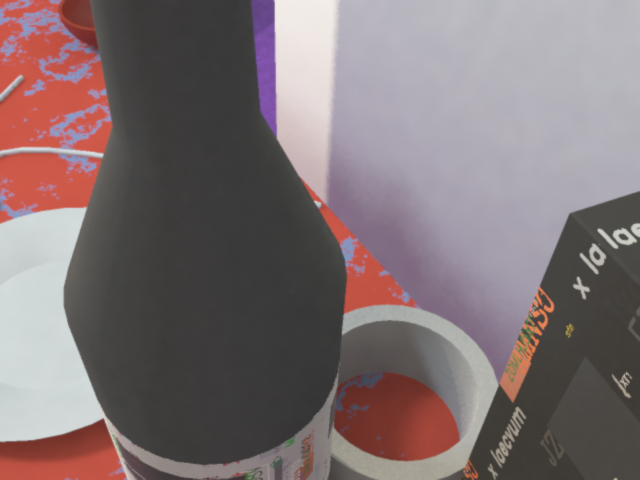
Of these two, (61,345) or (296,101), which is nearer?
(61,345)

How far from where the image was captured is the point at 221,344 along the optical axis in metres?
0.16

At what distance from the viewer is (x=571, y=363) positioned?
0.20 meters

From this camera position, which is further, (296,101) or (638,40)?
(296,101)

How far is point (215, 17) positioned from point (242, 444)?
0.11 meters

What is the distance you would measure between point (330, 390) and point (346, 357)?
0.528 ft

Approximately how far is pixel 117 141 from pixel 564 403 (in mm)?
152

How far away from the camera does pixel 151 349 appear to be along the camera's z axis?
0.16 metres

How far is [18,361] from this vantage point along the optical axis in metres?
0.38

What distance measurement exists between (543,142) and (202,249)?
58.8 cm

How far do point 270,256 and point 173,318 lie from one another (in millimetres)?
26

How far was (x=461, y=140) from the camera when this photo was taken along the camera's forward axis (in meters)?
0.78

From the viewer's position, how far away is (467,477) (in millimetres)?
295

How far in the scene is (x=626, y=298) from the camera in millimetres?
173

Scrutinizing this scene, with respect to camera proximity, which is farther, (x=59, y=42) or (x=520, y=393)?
(x=59, y=42)

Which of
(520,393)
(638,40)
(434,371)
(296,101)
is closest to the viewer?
(520,393)

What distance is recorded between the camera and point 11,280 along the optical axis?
41.7 centimetres

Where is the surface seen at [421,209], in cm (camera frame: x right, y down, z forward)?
(13.4, -4.0, 90.8)

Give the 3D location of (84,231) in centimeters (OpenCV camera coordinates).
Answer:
(-5.6, -0.2, 16.4)

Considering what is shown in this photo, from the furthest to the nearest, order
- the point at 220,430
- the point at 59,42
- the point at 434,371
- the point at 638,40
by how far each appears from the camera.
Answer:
the point at 59,42 → the point at 638,40 → the point at 434,371 → the point at 220,430

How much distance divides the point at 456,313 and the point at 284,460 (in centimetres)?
75.7

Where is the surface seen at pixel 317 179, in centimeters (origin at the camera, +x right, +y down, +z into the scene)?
(-0.4, -10.0, 114.5)

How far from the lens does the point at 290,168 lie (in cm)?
16.4
